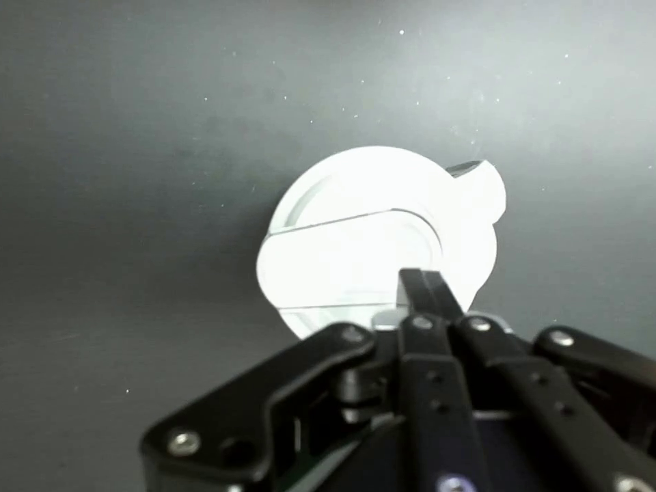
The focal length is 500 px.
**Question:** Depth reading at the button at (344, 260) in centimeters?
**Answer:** 19 cm.

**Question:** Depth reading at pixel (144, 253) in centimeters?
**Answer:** 42 cm.

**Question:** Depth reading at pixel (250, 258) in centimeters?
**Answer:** 43 cm.

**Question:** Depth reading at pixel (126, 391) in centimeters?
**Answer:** 43 cm.

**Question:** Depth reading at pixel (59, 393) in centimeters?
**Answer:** 43 cm.

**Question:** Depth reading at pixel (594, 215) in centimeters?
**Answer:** 44 cm.

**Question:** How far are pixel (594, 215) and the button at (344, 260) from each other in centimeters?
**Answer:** 34 cm.

